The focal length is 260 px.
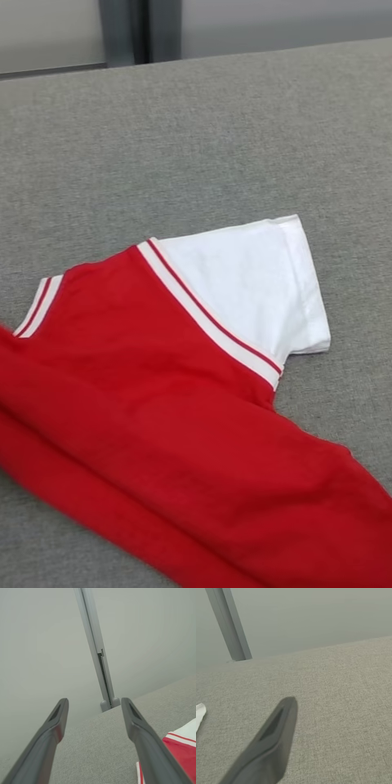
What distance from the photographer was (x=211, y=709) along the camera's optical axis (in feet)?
1.031

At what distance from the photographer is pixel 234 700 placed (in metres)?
0.322

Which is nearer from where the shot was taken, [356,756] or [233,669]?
[356,756]

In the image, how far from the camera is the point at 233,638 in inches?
29.44

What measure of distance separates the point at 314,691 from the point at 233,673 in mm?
143

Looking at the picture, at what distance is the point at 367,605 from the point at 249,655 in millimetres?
348

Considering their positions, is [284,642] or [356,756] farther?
[284,642]

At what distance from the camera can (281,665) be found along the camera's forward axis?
39.0 cm

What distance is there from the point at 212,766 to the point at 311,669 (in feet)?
0.589

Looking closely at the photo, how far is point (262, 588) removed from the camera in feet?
2.168

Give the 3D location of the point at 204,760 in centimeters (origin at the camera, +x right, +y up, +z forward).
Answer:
(-7.5, -6.3, 24.3)

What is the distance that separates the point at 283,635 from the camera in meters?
0.720

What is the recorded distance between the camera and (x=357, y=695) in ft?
0.923

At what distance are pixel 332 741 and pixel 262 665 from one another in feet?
0.677

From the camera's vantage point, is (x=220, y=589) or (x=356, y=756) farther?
(x=220, y=589)

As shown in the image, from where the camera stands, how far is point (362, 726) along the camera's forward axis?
0.778 feet

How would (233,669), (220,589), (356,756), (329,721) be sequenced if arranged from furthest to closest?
1. (220,589)
2. (233,669)
3. (329,721)
4. (356,756)

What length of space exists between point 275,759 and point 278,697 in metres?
0.227

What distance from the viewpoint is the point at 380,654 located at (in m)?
0.369

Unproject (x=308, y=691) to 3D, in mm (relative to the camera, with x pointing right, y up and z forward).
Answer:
(17, -7, 306)

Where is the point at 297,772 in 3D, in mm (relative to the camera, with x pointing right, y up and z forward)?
(3, -68, 210)

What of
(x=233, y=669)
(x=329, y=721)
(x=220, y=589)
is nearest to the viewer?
(x=329, y=721)

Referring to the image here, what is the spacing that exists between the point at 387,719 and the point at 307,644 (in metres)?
0.514
